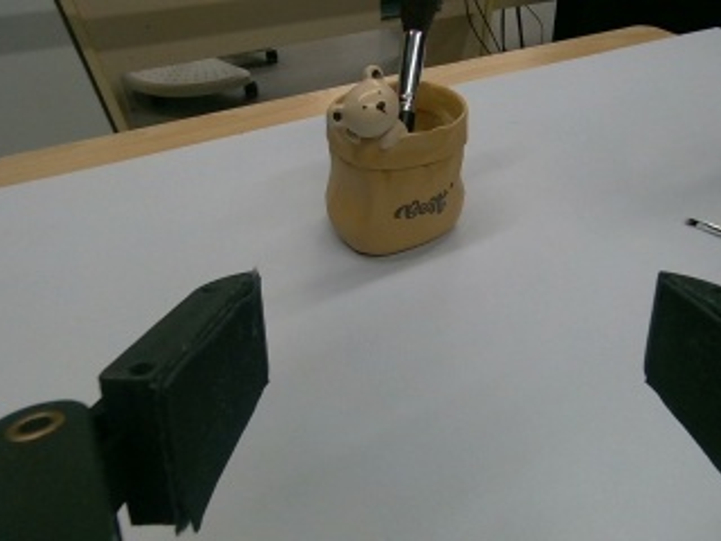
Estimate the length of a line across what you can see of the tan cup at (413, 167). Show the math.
Actual size ≈ 7.3 cm
Edges: (332, 167), (460, 167)
Size in pixels = 460 - 332 = 128 px
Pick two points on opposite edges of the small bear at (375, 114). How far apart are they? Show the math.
Actual size ≈ 3.3 cm
Edges: (350, 92), (400, 137)
Size in pixels = √((400 - 350)² + (137 - 92)²) = 67 px
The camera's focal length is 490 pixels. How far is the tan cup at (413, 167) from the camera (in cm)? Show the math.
Depth = focal length × actual size / size in pixels = 490 × 7.3 / 128 = 27.9 cm
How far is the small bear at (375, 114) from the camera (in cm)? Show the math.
Depth = focal length × actual size / size in pixels = 490 × 3.3 / 67 = 24.1 cm
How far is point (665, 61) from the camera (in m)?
0.53
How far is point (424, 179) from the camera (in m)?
0.27
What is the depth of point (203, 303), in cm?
8.2
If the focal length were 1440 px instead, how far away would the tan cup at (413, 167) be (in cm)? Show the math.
Depth = focal length × actual size / size in pixels = 1440 × 7.3 / 128 = 82.1 cm
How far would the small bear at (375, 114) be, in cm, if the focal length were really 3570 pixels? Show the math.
Depth = focal length × actual size / size in pixels = 3570 × 3.3 / 67 = 175.8 cm
